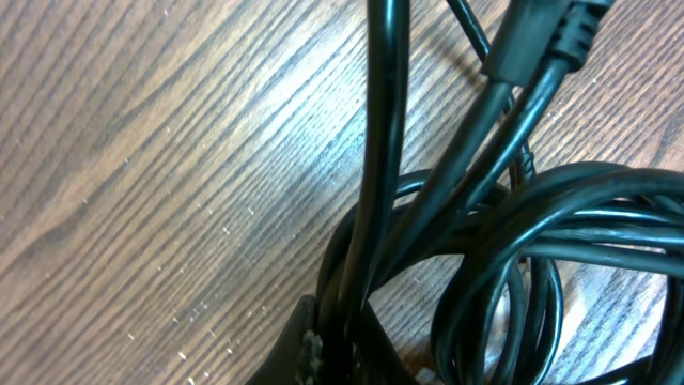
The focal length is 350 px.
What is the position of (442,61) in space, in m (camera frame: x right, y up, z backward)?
(0.038, 0.050, -0.132)

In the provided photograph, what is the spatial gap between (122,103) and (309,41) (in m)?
0.081

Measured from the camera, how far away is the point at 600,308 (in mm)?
128

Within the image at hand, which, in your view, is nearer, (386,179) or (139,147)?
(386,179)

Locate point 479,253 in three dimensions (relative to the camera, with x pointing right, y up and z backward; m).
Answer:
(0.035, -0.016, -0.089)

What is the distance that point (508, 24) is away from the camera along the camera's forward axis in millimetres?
62

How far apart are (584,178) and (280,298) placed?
109mm

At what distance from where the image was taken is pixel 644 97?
0.416ft

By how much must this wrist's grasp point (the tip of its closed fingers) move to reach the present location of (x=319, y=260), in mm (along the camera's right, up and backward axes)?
(-8, 7, -40)

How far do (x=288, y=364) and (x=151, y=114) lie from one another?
0.122m

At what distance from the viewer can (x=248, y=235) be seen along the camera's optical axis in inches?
5.43

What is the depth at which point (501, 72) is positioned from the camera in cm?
6.3

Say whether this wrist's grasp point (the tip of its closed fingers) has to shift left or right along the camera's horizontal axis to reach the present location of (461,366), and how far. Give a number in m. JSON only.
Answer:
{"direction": "right", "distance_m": 0.038}

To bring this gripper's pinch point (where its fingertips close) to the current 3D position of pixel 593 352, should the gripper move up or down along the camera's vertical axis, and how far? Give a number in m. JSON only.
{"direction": "down", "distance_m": 0.026}

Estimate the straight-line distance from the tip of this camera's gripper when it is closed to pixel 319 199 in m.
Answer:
0.052

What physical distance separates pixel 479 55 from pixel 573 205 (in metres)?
0.074

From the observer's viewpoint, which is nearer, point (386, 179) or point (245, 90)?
point (386, 179)

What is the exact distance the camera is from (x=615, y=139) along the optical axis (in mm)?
128

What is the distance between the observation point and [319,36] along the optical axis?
136mm

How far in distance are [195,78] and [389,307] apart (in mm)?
119

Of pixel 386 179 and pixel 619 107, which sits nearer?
pixel 386 179

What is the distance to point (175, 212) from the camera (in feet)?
0.460

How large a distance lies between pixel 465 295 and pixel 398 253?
0.026 metres

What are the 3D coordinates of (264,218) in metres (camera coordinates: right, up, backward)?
(-0.031, -0.010, -0.137)

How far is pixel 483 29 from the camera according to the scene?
0.430 ft
